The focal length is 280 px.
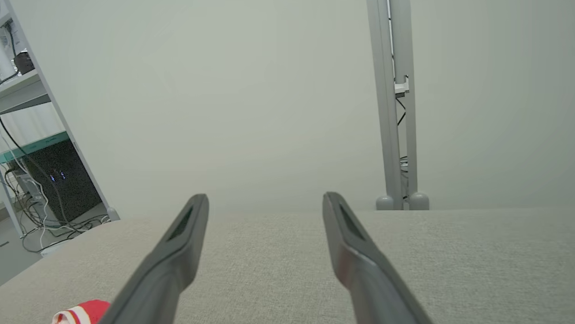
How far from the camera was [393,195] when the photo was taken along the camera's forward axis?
2.167 feet

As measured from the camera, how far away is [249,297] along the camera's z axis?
0.956 feet

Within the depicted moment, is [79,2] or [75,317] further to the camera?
[79,2]

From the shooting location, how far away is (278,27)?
1.878 feet

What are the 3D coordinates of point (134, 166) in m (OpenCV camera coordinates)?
(-0.479, 0.016, 0.851)

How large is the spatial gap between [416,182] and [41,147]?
1.46 m

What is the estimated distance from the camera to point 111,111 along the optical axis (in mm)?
782

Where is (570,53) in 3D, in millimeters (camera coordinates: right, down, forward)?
(441, -170, 456)

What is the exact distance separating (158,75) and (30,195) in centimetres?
112.0

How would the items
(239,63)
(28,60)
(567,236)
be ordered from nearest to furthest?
(567,236), (239,63), (28,60)

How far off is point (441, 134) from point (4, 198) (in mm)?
1881

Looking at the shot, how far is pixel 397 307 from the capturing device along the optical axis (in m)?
0.07

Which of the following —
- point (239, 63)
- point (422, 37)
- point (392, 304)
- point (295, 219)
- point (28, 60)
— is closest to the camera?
point (392, 304)

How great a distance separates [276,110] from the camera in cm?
64.9

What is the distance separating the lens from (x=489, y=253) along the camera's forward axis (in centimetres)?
29.0

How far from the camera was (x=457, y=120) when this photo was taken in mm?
555

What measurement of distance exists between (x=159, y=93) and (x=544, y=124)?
810 mm

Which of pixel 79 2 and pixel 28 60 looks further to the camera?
pixel 28 60

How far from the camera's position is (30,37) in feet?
2.42

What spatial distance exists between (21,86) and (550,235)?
1.30 metres

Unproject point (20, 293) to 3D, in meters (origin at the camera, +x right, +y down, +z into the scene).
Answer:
(-0.425, 0.211, 0.409)

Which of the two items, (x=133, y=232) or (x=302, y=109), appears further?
(x=302, y=109)

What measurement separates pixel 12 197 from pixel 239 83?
4.842 feet
